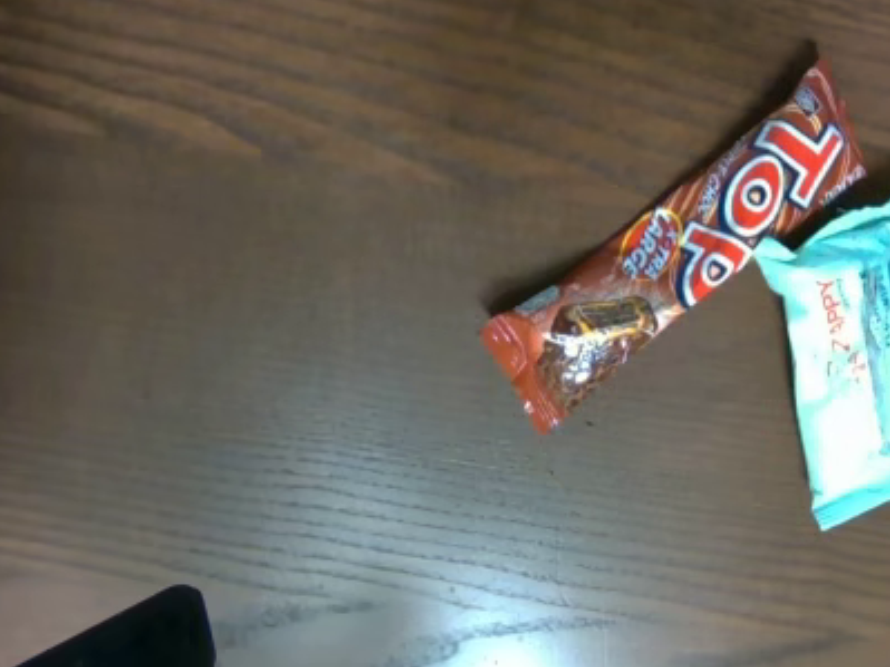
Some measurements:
Closer to the jaws, the red candy bar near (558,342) or is it the pale mint packet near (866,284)? Return JSON.
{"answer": "red candy bar"}

